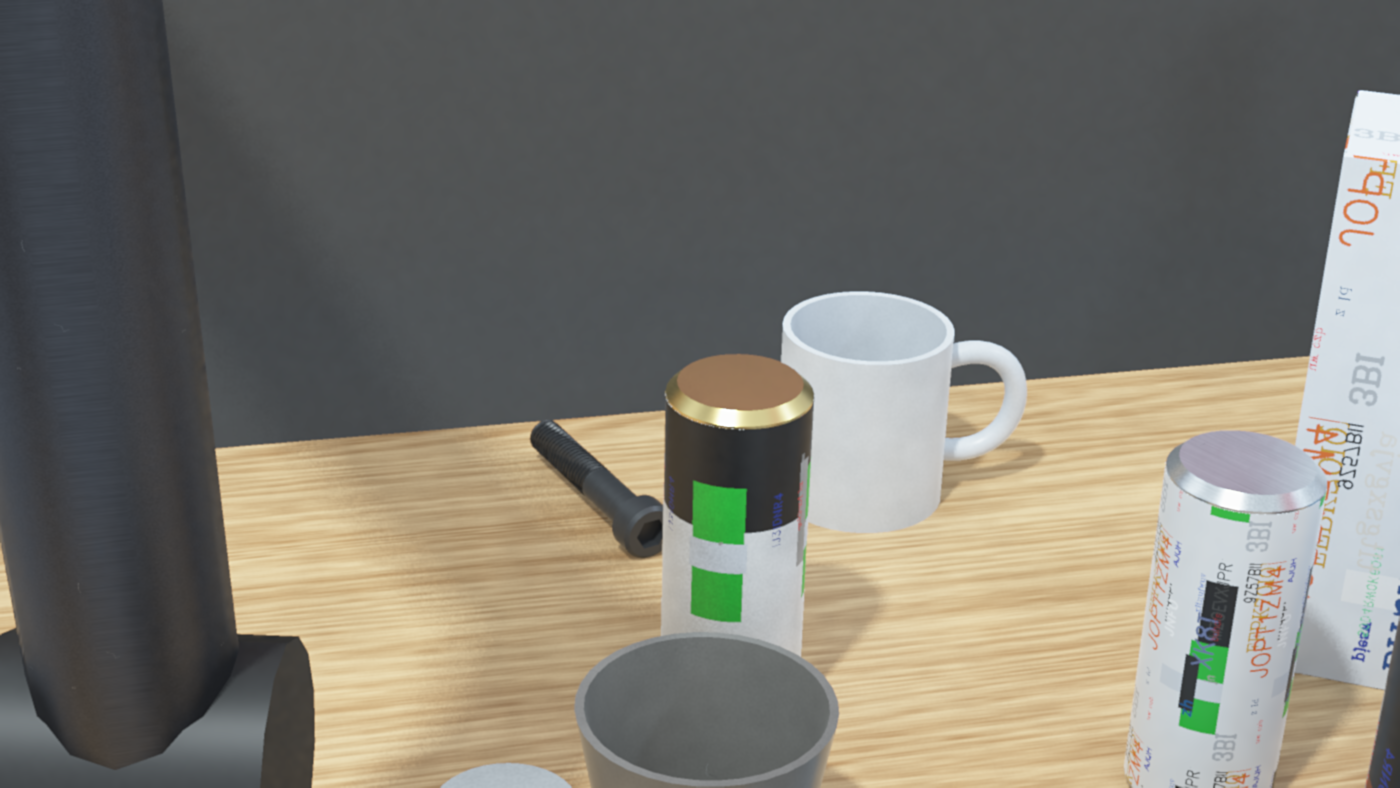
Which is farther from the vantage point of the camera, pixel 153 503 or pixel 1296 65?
pixel 1296 65

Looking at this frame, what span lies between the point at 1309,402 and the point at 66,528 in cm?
47.0

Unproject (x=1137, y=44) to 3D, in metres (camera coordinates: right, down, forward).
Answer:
(0.235, -0.188, 1.156)

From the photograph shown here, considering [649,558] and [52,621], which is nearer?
[52,621]

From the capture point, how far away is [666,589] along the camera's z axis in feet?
2.602

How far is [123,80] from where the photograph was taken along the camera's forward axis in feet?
1.539

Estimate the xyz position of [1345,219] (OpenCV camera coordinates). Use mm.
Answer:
(229, -62, 763)

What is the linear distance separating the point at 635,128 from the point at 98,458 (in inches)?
24.89

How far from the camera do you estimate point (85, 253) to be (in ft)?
1.579

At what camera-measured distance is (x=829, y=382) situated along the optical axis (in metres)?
0.908

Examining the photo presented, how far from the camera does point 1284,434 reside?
3.370ft

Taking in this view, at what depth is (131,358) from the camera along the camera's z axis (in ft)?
1.643

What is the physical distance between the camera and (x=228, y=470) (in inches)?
38.29

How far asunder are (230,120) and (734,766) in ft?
1.592

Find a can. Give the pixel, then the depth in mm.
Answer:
(736, 499), 756 mm

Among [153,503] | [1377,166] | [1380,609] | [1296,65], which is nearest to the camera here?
[153,503]

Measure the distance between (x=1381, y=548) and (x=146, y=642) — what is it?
18.91 inches

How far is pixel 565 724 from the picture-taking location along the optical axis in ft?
2.643
